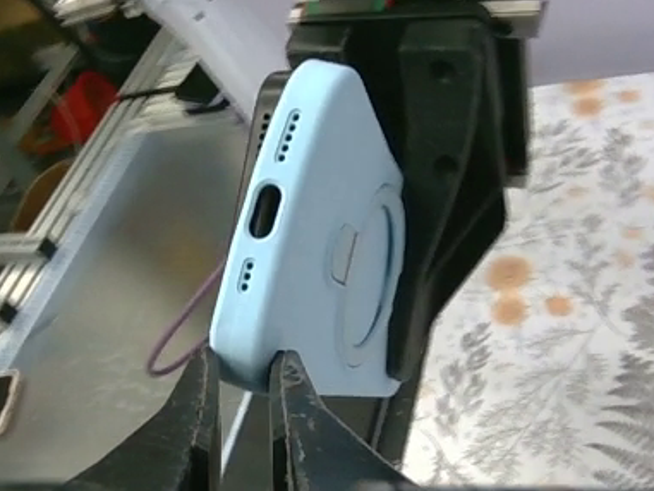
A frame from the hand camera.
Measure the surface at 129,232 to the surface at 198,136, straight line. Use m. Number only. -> 0.180
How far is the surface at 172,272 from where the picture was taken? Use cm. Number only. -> 77.2
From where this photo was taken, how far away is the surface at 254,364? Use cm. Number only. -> 14.6
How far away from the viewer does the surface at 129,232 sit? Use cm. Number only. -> 85.2
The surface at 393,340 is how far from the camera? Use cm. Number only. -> 23.7
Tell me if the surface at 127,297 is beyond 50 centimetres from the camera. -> yes
